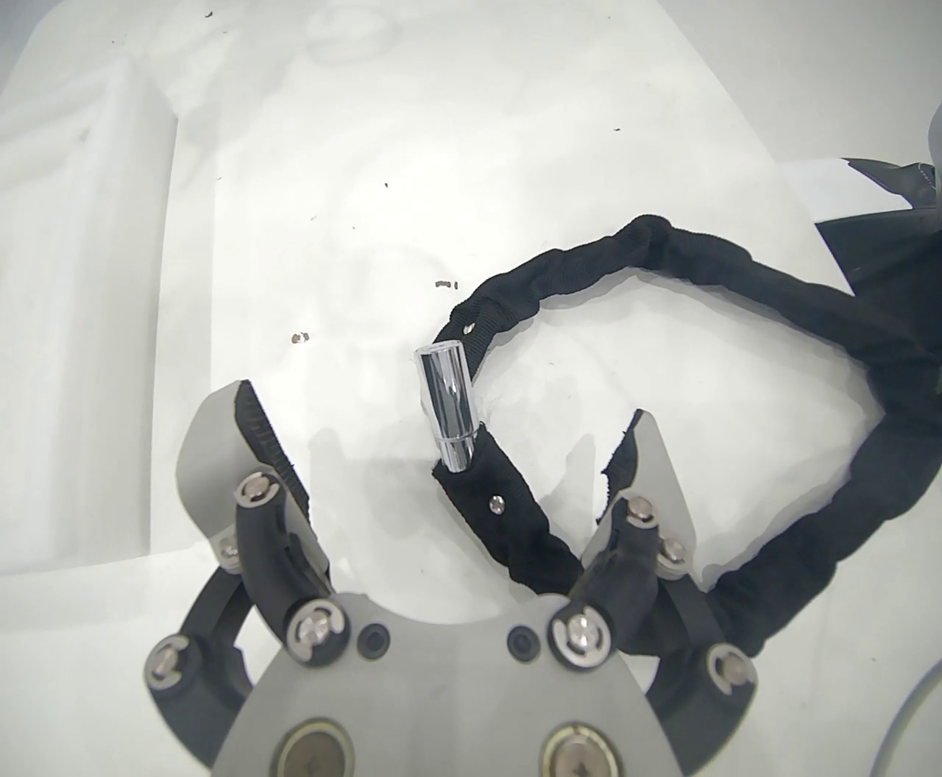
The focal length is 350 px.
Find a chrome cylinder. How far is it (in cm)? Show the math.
Position in the image: (445, 404)
Edge pixels: (437, 343), (462, 472)
Size in pixels = √((462 − 437)² + (472 − 343)²) = 131 px
Real size ≈ 5.0 cm
Depth = focal length × real size ÷ size in pixels = 350 × 5.0 ÷ 131 = 13.4 cm
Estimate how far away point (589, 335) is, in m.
0.169
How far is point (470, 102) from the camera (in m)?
0.219
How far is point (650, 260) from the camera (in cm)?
16.5
